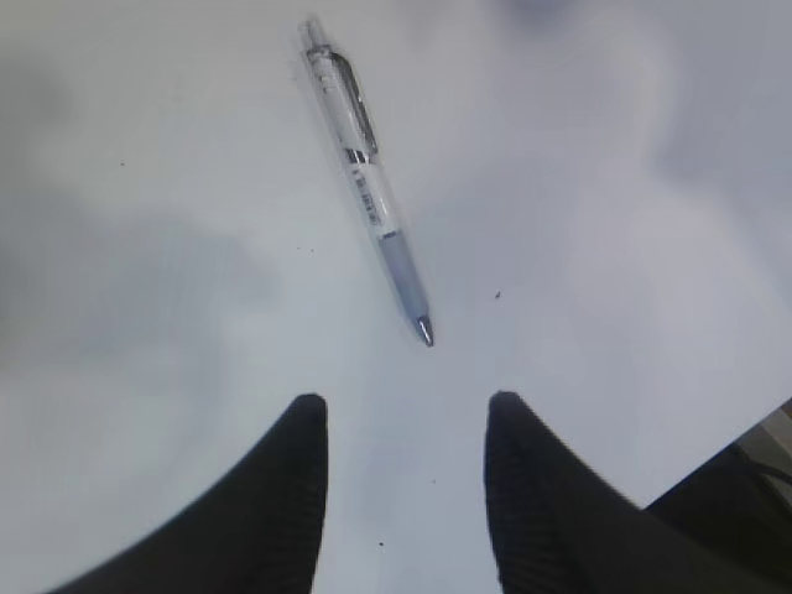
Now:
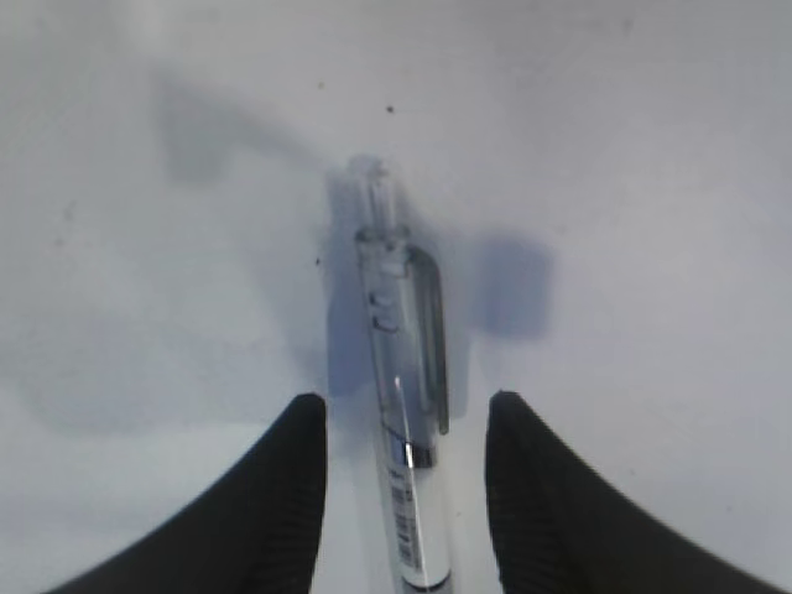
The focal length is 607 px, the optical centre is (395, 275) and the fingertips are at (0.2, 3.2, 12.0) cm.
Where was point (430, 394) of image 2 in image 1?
[362, 129]
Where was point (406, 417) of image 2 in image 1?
[349, 137]
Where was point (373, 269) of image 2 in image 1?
[317, 64]
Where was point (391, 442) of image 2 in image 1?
[348, 155]
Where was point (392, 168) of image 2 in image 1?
[316, 20]
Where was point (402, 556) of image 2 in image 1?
[372, 221]
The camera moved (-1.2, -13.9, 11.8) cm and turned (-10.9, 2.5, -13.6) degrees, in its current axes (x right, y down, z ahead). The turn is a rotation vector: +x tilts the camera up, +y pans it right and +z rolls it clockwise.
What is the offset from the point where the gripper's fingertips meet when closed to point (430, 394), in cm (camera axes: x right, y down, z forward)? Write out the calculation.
Same point in image 1: (362, 129)
Lens distortion: small
Corrected for the turn = (362, 129) rotated by (10.9, -2.5, 13.6) degrees = (384, -7)
Parallax in y = -7 − 394 = -401 px
Pixels from centre = -7 − 275 = -282 px
Depth = (focal length × move down − pixels from centre × move ahead) / parallax = (607 × (-13.9) − (-282) × 11.8) / (-401) = (-8437.3 − (-3327.6)) / (-401) = -5109.7 / (-401) = 12.7 cm
Right of the camera = (x − centre x) × depth / focal length = (430 − 395) × 12.7 / 607 = 0.7 cm
Down from the camera = (y − centre y) × depth / focal length = (394 − 275) × 12.7 / 607 = 2.5 cm
Offset = (right, down, depth) − fingertips = (0.7, 2.5, 12.7) − (0.2, 3.2, 12.0) = (0.5, -0.7, 0.7) cm
Would closing now pinch that exact spot? maybe
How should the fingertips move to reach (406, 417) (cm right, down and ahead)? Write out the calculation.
Same point in image 1: (349, 137)
Lens distortion: small
Corrected for the turn = (349, 137) rotated by (10.9, -2.5, 13.6) degrees = (369, -2)
Parallax in y = -2 − 417 = -419 px
Pixels from centre = -2 − 275 = -277 px
Depth = (focal length × move down − pixels from centre × move ahead) / parallax = (607 × (-13.9) − (-277) × 11.8) / (-419) = (-8437.3 − (-3268.6)) / (-419) = -5168.7 / (-419) = 12.3 cm
Right of the camera = (x − centre x) × depth / focal length = (406 − 395) × 12.3 / 607 = 0.2 cm
Down from the camera = (y − centre y) × depth / focal length = (417 − 275) × 12.3 / 607 = 2.9 cm
Offset = (right, down, depth) − fingertips = (0.2, 2.9, 12.3) − (0.2, 3.2, 12.0) = (0.0, -0.3, 0.3) cm
Would closing now pinch that exact spot? yes
